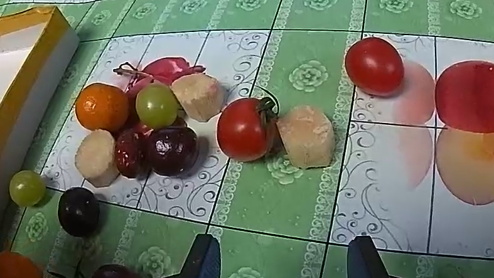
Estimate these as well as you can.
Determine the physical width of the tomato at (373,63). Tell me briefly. Probably around 3.3 cm.
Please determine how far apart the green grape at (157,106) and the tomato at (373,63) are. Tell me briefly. Just about 12.2 cm.
